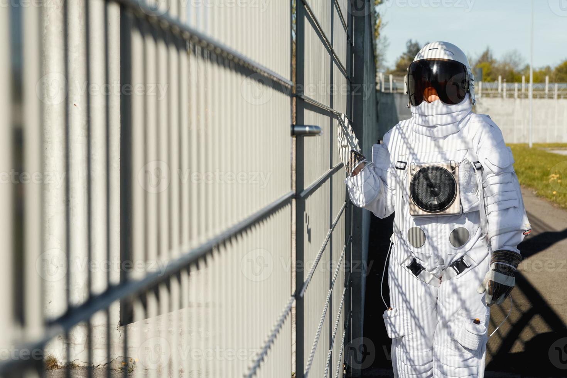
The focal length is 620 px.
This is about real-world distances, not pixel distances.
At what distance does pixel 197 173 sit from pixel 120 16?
1.07 ft

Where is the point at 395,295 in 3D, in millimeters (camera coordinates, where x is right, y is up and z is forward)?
(649, -616, 3570)

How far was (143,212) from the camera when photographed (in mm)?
770

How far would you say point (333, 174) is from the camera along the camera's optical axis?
3.53 m

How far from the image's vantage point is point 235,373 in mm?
1166

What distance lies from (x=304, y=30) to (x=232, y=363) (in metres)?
1.24

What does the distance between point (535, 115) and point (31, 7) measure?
178 feet

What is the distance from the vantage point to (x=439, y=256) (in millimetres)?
3396

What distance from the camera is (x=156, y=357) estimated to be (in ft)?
2.70

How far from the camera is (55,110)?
571 millimetres

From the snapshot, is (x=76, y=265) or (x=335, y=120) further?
(x=335, y=120)

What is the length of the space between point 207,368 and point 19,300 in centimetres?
54

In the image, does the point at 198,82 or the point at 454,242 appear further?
the point at 454,242

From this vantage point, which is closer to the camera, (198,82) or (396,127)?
(198,82)

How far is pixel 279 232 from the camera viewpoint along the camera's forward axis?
1695mm

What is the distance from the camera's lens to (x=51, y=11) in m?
0.57

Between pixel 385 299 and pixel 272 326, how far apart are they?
5.01m

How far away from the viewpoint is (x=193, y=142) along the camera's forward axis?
0.95 m

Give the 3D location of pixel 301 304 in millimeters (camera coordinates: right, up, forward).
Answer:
(59, -375, 1998)

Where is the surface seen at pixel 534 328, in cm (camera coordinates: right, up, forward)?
(234, -130, 574)

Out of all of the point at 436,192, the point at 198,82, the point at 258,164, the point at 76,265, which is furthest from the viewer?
the point at 436,192

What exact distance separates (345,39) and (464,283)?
6.47ft

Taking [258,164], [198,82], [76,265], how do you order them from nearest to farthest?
[76,265], [198,82], [258,164]
